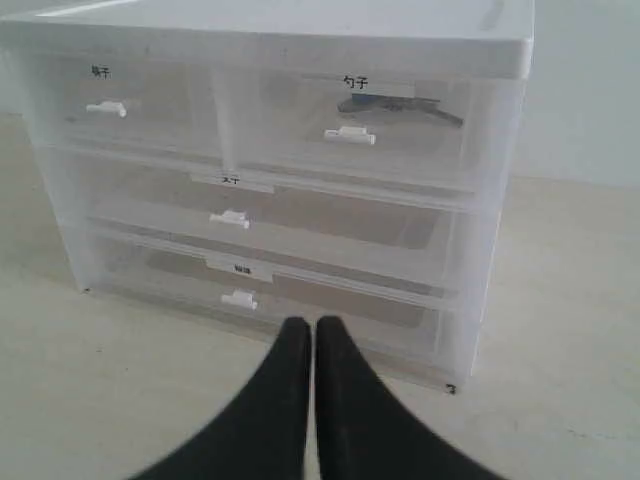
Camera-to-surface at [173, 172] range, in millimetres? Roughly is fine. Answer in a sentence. The distance between the lens and the surface at [173, 172] is 378 mm.
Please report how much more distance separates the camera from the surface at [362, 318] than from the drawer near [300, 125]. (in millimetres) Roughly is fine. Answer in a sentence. From the camera, the surface at [362, 318] is more distant than the drawer near [300, 125] by 57 mm.
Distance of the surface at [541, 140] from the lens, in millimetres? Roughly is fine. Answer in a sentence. The estimated depth of the surface at [541, 140] from the camera is 629 mm.
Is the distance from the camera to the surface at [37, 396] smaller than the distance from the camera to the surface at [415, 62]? no
